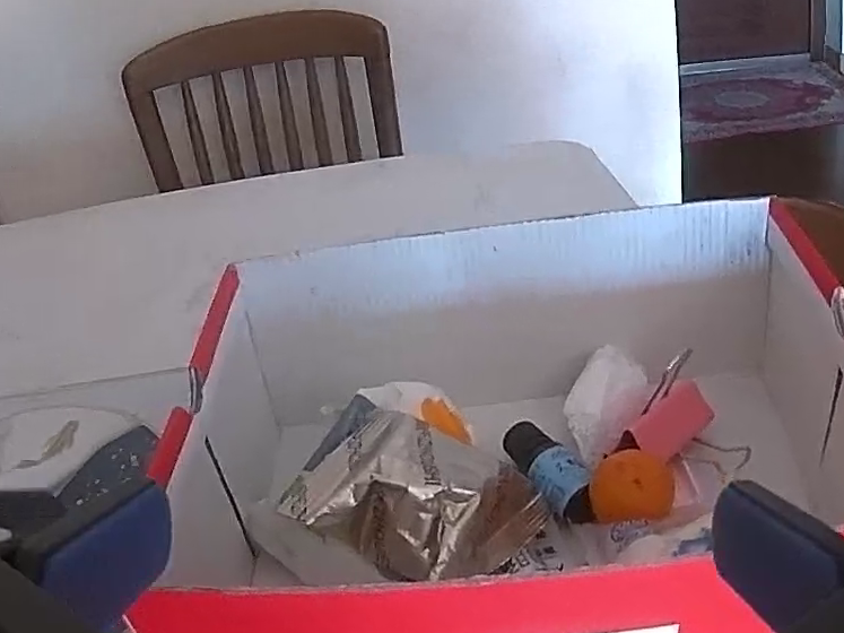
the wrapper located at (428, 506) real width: 0.060 metres.
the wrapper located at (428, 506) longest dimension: 0.089 metres.
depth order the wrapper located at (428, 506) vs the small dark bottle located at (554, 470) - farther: The small dark bottle.
